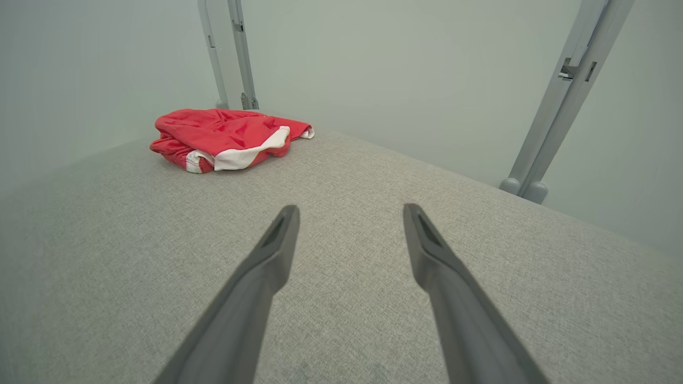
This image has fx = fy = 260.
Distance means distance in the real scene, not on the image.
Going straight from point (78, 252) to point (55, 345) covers 0.098 metres.
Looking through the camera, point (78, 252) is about 0.255 metres away.
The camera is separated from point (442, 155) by 0.681 metres.
